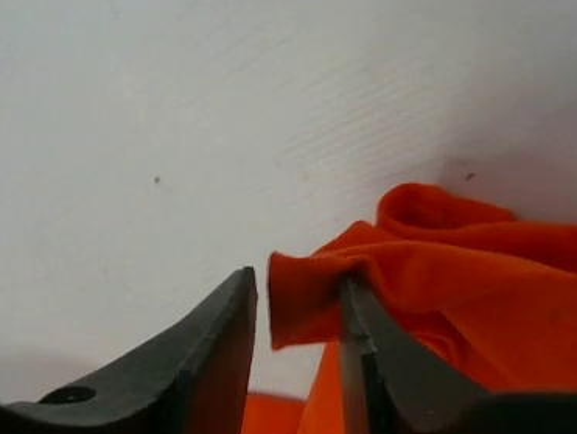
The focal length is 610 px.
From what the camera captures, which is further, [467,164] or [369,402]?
[467,164]

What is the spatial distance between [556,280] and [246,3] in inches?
5.40

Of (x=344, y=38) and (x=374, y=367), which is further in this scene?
(x=344, y=38)

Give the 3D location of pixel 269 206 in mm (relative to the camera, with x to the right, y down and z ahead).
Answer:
(-7, -4, 243)

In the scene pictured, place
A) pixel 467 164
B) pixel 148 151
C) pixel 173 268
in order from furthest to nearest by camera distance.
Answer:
pixel 173 268 → pixel 148 151 → pixel 467 164

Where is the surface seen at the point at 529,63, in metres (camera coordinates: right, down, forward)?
(0.064, -0.041, 0.159)

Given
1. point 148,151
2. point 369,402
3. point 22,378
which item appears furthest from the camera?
point 22,378

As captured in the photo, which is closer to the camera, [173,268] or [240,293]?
[240,293]

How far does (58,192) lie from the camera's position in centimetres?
34.8

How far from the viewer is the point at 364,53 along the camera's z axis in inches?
7.47

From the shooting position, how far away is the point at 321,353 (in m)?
0.26

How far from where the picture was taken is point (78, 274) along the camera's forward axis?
0.37m

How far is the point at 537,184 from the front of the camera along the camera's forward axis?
0.17m

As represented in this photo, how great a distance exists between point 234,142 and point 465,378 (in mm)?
174

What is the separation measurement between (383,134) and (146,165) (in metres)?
0.13

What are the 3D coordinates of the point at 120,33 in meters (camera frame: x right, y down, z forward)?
(-0.071, -0.078, 0.262)

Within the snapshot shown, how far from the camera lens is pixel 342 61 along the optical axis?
0.643 feet

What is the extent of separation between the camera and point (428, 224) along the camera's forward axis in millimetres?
180

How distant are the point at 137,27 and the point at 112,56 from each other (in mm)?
25

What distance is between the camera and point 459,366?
6.95 inches

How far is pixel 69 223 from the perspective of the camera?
1.161 feet

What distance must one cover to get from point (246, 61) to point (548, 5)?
0.356 feet
